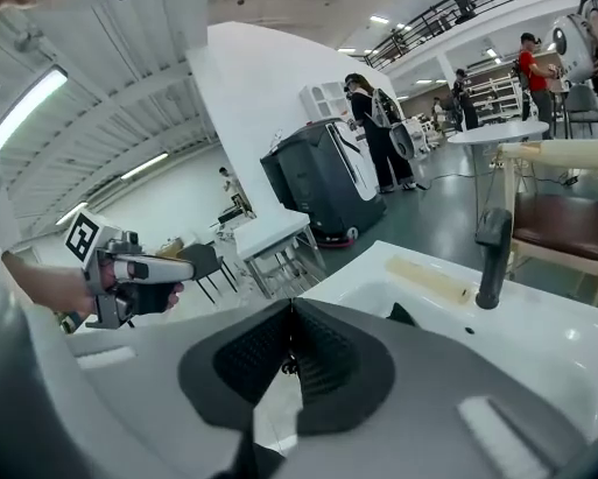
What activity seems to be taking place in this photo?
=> People seem to be using hand-held grippers to handle things around a sink in a large indoor workspace.
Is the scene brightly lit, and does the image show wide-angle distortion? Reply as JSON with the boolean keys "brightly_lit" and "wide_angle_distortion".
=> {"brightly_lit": true, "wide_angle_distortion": true}
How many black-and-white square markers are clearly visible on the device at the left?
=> Just one
How far away does the spot at pixel column 414, row 84 sit from the point where this was shot?
=> It's 3.8 meters away.
Could you check if the spot at pixel column 427, row 160 is closer to the camera than 1.3 meters? (Y/N)
=> N
Determine whether the bag at column 401, row 315 or the spot at pixel column 322, row 252 is closer to the camera.
=> The bag at column 401, row 315 is closer to the camera.
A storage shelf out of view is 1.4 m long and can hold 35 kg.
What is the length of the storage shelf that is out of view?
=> The storage shelf is 1.4 m long.
Less than 1 meter between the lens and the spot at pixel column 314, row 79? (Y/N)
=> N
